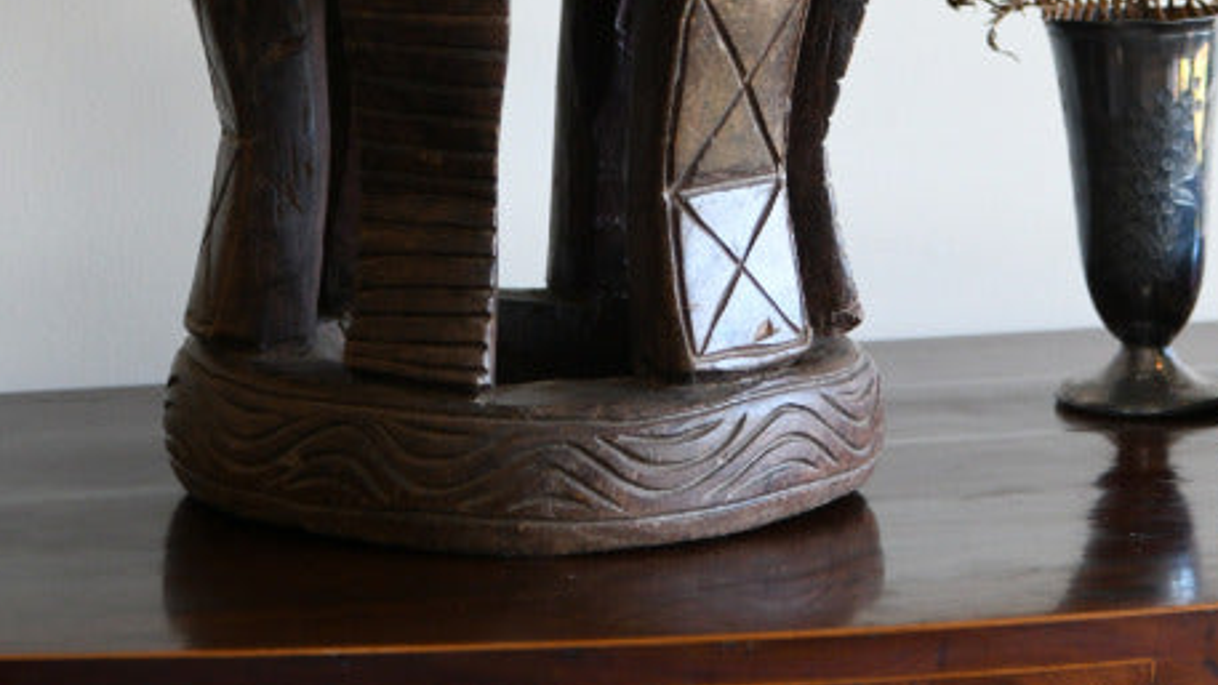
- Give me the range from the camera to the carved wooden stool at 409,142.
a: 4.7ft
b: 44.0ft
c: 9.9ft
d: 20.9ft
- a: 4.7ft
- How far do you reckon the dark metal vase at 1139,198 is from the carved wooden stool at 409,142?
a: 3.0ft
b: 1.0ft
c: 1.7ft
- b: 1.0ft
- What is the longest measurement of the dark metal vase at 1139,198?
a: 0.8ft
b: 0.5ft
c: 0.3ft
- b: 0.5ft
